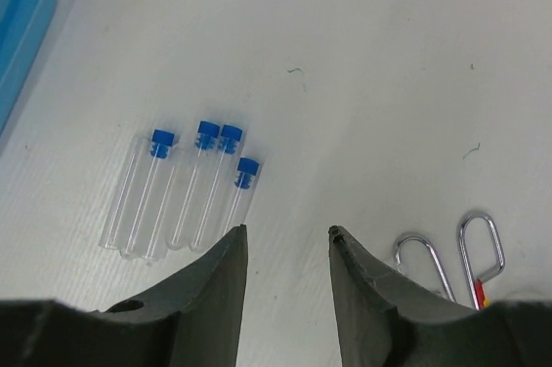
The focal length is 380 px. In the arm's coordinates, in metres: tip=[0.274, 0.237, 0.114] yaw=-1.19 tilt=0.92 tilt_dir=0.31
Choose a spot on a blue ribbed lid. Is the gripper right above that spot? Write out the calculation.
Blue ribbed lid: at (163, 138)
Going straight down, the gripper lands at: (274, 220)
Error right in the picture ≈ -0.069 m
Error up in the picture ≈ 0.053 m
Picture right, in the arm's axes = (cos(yaw), sin(yaw)) = (cos(-1.19), sin(-1.19)) = (0.372, -0.928)
Picture up, in the arm's axes = (-sin(yaw), cos(yaw)) = (0.928, 0.372)
Move = error right × picture right + error up × picture up = -0.069 × (0.372, -0.928) + 0.053 × (0.928, 0.372) = (0.024, 0.084) m
Goal = tip + move = (0.274, 0.237) + (0.024, 0.084) = (0.298, 0.321) m
Distance to move = √(0.024² + 0.084²) = 0.087 m
Lined up (within 0.02 m)? 0.087 ≥ 0.02, so no
